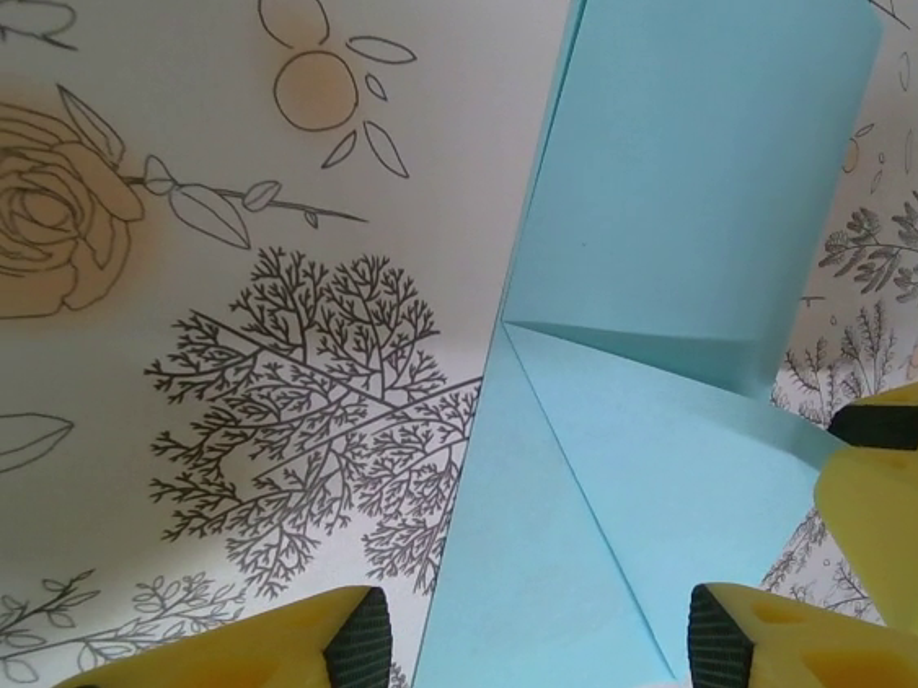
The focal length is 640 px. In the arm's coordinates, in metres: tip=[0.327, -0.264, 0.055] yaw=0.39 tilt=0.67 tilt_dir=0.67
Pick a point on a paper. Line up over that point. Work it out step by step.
Paper: at (649, 304)
Spot straight below the gripper: (415, 513)
Offset right in the image: about 0.062 m
Offset up in the image: about 0.034 m
Image right, in the arm's axes = (cos(yaw), sin(yaw)) = (cos(0.39), sin(0.39)) = (0.925, 0.380)
Image up, in the arm's axes = (-sin(yaw), cos(yaw)) = (-0.380, 0.925)
Move = offset right * image right + offset up * image up = 0.062 * (0.925, 0.380) + 0.034 * (-0.380, 0.925) = (0.044, 0.055) m
New position = tip + move = (0.327, -0.264) + (0.044, 0.055) = (0.371, -0.209) m
Distance to move = sqrt(0.044^2 + 0.055^2) = 0.070 m
Lined up before the move (within 0.02 m)? 0.070 >= 0.02, so no
